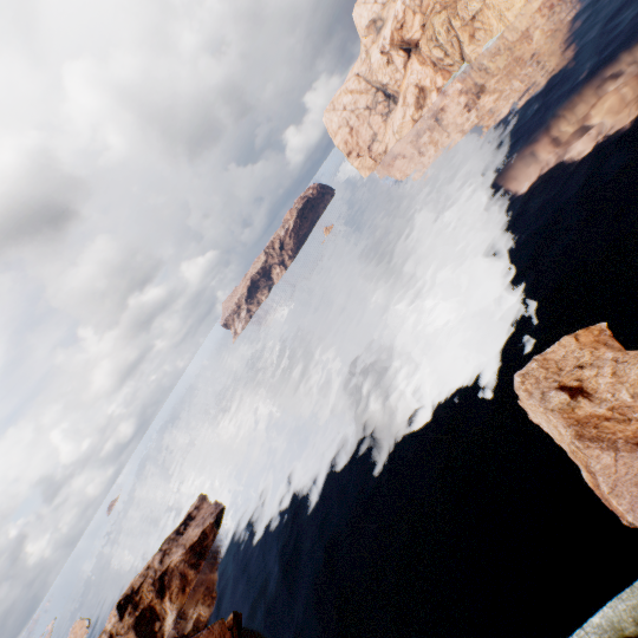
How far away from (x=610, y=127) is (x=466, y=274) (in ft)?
72.0

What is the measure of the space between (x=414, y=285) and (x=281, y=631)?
47.1 m

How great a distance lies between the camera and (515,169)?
2055 inches

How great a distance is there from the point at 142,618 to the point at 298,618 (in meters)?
44.9

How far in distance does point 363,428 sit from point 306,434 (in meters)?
17.2

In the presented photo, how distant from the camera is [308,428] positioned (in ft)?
213

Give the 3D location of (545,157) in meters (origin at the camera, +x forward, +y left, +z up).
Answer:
(47.30, -29.68, 21.09)

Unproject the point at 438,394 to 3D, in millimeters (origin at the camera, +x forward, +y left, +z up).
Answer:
(40738, -13148, -8086)

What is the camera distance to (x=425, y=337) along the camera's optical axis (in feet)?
161

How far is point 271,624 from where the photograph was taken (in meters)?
44.7

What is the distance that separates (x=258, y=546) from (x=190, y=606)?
2161 cm

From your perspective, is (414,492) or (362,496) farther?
(362,496)

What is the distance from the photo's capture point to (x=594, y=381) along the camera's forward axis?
25.8 m

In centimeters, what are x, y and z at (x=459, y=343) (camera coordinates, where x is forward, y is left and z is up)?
(4238, -1605, -271)

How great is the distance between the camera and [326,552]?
42885mm

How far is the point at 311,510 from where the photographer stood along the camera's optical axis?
50.3 m

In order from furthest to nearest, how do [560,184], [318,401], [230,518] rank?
[230,518] → [318,401] → [560,184]

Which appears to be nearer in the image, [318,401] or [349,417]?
[349,417]

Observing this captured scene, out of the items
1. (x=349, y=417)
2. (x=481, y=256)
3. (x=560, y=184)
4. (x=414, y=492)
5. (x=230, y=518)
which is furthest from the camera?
(x=230, y=518)

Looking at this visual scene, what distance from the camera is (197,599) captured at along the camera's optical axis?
216 feet

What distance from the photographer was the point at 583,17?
197ft

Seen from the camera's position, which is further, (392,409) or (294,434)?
(294,434)

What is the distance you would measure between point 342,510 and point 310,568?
708cm
